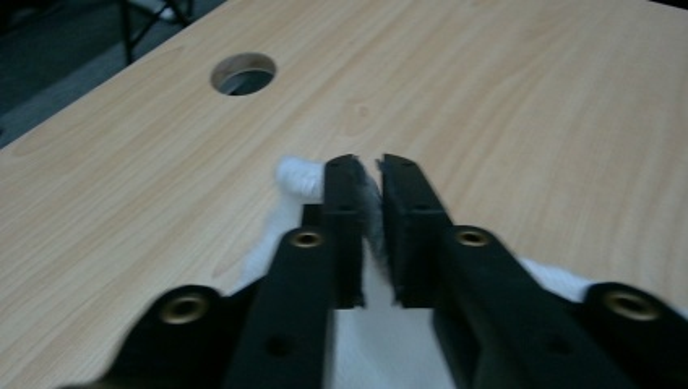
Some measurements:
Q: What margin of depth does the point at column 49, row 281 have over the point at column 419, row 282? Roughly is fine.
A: Around 4 in deeper.
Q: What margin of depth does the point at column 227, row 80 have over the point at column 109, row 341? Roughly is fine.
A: Around 4 in deeper.
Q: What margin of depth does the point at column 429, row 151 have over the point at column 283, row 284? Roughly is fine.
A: Around 6 in deeper.
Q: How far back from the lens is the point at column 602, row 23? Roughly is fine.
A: Depth: 11 in.
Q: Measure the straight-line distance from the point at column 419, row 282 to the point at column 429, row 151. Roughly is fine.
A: About 6 in apart.
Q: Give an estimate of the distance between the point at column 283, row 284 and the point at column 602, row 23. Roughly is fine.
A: Somewhere around 14 in.
